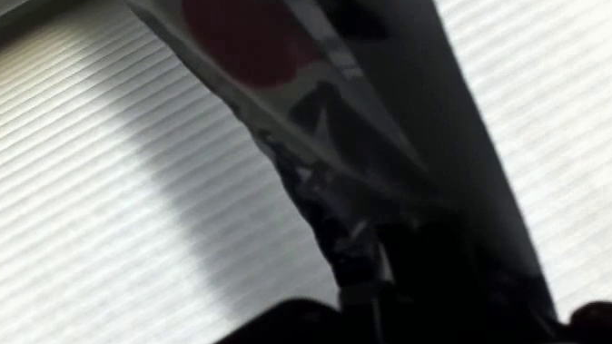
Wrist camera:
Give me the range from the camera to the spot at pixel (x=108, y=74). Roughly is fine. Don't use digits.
Eighty-nine centimetres
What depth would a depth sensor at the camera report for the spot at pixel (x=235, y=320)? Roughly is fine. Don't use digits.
Eighty-six centimetres
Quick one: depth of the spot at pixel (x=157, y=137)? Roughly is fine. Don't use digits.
Eighty-eight centimetres
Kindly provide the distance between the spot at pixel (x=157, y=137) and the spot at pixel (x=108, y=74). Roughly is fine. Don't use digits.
Eleven centimetres
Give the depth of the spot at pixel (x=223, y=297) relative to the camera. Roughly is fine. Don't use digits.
Eighty-six centimetres
